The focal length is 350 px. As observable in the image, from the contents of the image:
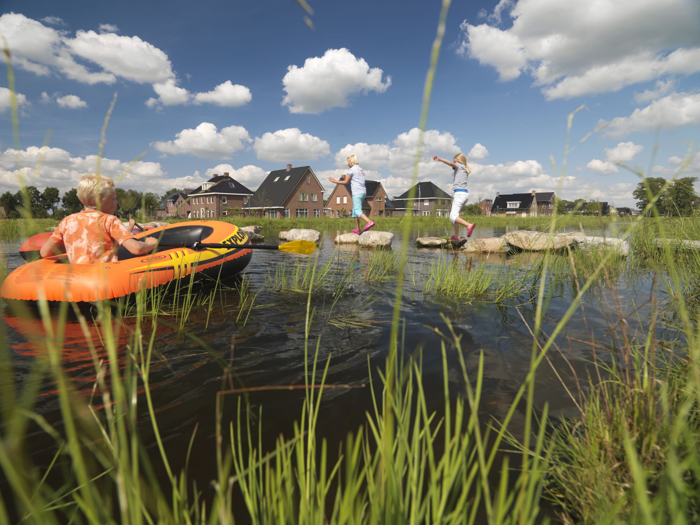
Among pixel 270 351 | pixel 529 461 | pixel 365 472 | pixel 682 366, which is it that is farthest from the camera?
pixel 270 351

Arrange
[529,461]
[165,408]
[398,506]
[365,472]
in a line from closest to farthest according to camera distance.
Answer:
[398,506], [365,472], [529,461], [165,408]

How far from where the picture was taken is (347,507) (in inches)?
33.2

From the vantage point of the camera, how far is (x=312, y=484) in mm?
984

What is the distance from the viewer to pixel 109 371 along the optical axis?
91.0 inches

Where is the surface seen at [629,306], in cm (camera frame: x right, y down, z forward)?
(283, 45, 359)

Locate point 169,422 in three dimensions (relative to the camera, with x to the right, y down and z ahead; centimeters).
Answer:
(-94, 84, 185)

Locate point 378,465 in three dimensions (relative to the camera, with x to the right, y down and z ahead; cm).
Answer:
(9, 62, 107)

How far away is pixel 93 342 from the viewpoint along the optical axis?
9.54 feet

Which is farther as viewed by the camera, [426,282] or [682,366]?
[426,282]

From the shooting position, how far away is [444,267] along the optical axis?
4547 millimetres

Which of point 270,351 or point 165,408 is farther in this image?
point 270,351

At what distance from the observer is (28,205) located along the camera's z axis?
79 centimetres

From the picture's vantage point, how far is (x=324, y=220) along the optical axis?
75.8ft

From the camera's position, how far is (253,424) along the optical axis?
1.80 m

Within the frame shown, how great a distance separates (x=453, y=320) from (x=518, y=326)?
55 cm

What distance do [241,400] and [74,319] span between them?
8.43 feet

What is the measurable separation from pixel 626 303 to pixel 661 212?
1.25m

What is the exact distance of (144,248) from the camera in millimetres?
2955

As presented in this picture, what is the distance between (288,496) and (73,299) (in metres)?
3.37

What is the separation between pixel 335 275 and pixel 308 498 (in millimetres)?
3985

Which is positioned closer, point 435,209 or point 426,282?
point 435,209

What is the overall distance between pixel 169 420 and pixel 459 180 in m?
7.48
